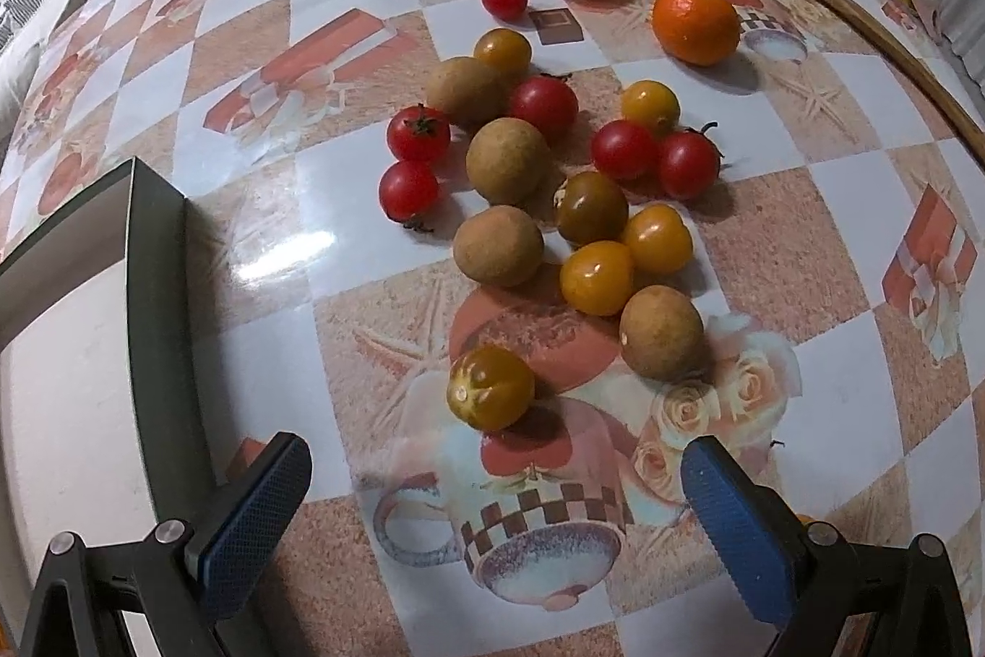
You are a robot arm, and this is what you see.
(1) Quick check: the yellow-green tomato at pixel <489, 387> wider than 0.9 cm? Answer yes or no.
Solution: yes
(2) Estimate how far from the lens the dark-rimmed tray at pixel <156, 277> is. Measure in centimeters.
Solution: 12.3 cm
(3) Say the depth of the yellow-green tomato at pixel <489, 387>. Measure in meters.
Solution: 0.110 m
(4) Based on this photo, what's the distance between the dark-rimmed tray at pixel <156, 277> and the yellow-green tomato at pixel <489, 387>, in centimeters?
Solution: 12.1 cm
